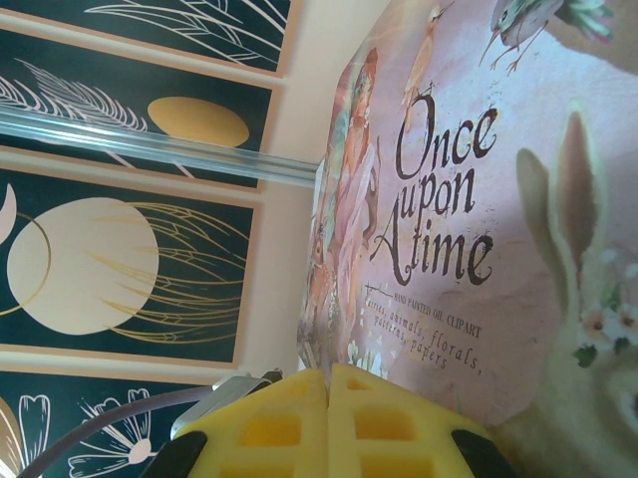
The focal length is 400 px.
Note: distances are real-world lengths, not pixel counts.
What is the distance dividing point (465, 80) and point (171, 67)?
579 mm

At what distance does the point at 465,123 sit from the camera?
9.5 centimetres

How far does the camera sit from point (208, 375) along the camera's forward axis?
0.719 meters

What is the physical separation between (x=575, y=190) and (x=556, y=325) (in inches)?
0.83

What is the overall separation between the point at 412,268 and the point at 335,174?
0.106 metres

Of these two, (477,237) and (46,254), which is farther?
(46,254)

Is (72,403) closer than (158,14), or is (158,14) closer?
(158,14)

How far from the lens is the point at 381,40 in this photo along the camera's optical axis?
167mm

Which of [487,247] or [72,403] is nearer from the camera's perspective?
[487,247]

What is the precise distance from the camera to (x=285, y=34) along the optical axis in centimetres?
49.2

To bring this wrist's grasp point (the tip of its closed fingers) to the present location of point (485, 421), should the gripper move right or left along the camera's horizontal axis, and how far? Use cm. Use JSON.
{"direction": "right", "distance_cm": 2.9}

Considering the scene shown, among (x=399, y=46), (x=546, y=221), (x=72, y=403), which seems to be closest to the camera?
(x=546, y=221)

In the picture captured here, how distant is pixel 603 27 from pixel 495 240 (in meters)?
0.038

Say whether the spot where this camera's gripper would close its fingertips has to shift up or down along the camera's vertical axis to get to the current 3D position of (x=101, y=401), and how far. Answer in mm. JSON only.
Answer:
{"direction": "down", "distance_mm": 239}

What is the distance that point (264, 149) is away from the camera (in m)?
0.790

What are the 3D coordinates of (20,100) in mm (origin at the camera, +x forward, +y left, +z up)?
(689, 527, 253)

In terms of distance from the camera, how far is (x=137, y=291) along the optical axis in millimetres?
726

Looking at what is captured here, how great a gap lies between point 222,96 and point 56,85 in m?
0.277

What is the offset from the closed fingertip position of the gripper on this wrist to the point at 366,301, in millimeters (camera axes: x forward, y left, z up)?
(48, -15, 14)

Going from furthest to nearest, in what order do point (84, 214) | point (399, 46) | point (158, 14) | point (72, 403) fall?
point (84, 214), point (72, 403), point (158, 14), point (399, 46)

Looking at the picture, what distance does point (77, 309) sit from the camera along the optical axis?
69.6 cm

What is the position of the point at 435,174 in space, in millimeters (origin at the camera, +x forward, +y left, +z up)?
(105, -31, 18)

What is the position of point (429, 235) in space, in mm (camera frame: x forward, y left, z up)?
(104, -29, 2)

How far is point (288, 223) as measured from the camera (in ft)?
2.689

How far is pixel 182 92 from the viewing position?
62.8 centimetres

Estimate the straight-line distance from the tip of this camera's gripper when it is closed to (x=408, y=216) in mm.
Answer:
55

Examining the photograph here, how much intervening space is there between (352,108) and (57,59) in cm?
59.4
